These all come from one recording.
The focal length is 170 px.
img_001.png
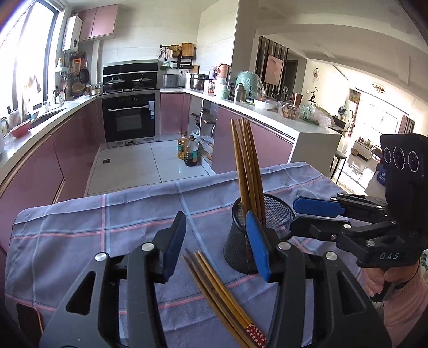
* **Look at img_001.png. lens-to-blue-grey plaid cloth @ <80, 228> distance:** 21 cm.
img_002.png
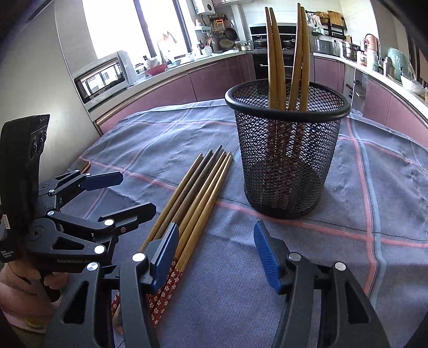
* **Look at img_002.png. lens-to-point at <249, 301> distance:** 9 cm.
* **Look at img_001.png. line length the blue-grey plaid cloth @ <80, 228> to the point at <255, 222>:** 31 cm.
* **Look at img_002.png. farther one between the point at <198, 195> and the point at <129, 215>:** The point at <198, 195>.
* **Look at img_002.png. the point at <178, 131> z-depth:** 28 cm.
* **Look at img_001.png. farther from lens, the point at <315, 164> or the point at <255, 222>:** The point at <315, 164>.
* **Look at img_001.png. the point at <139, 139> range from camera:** 218 cm.
